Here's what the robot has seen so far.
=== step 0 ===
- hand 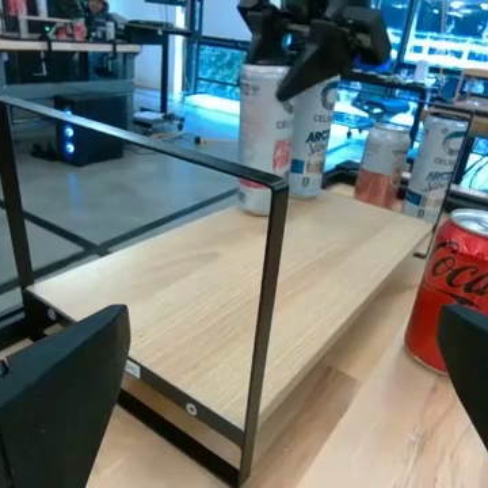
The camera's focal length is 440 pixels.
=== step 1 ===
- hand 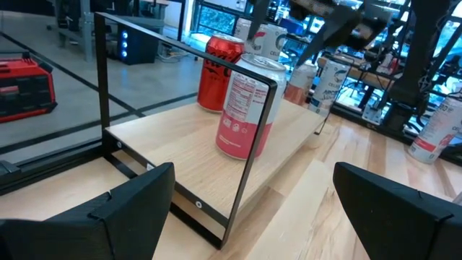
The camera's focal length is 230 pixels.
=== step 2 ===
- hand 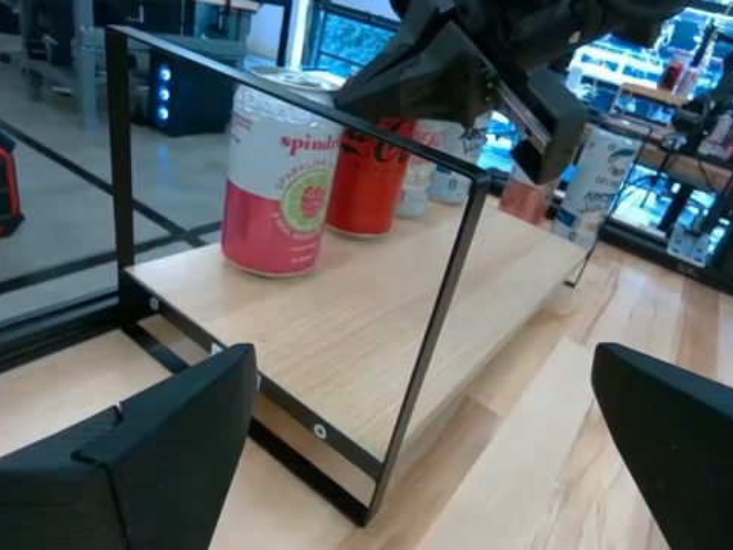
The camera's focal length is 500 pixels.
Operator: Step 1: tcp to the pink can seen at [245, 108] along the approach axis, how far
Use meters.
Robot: Along where the gripper points, the separation between its tips and the pink can seen at [245, 108] is 0.180 m.
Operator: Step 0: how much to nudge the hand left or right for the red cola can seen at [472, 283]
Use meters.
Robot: The sideways correction needed to align the end effector with the red cola can seen at [472, 283] is 0.155 m to the right.
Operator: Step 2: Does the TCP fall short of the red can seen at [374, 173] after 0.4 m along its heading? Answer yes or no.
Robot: No
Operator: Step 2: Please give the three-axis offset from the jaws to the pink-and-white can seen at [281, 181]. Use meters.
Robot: Along the gripper's own axes, the pink-and-white can seen at [281, 181] is offset from the fingertips by 0.068 m to the left, 0.011 m up and 0.196 m forward.
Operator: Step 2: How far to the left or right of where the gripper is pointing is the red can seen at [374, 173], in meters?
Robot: To be in line with the red can seen at [374, 173], the fingertips should slide 0.015 m to the left.
